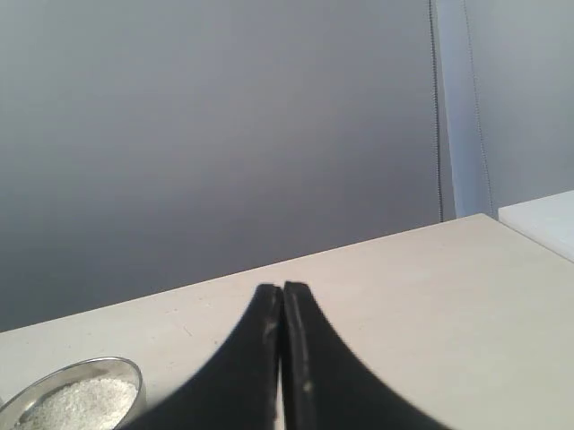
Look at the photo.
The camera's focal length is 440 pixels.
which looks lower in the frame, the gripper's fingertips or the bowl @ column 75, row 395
the bowl @ column 75, row 395

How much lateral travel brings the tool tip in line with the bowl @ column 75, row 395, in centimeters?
left 20.3

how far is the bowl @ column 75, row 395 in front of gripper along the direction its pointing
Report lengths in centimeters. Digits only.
24.3

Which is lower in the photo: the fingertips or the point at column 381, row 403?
the point at column 381, row 403

